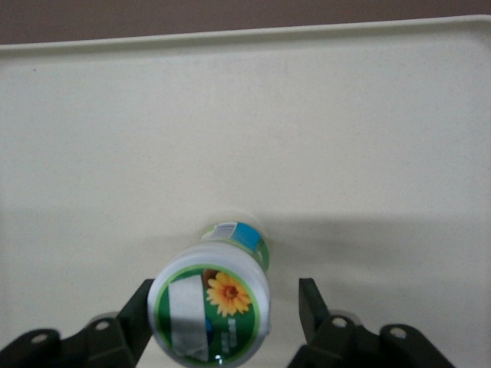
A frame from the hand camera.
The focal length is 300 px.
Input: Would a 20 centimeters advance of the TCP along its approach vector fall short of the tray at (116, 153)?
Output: no
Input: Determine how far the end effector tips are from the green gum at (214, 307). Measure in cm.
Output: 3.4
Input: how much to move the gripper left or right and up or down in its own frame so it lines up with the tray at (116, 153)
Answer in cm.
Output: 8.8 to the left, 6.8 up
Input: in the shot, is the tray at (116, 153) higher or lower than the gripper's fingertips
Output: higher
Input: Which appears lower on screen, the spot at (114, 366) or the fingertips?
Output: the spot at (114, 366)
